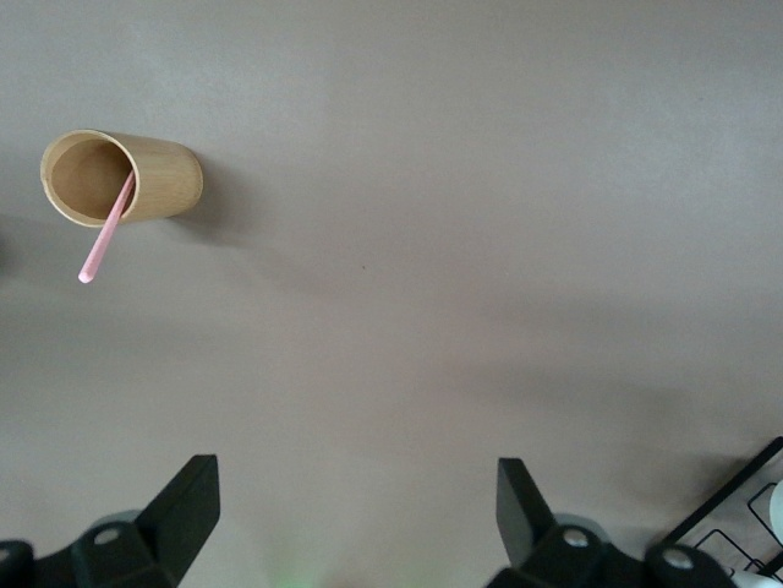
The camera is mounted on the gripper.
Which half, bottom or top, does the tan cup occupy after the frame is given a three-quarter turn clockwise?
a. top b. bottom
b
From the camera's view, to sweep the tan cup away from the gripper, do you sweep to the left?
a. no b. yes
b
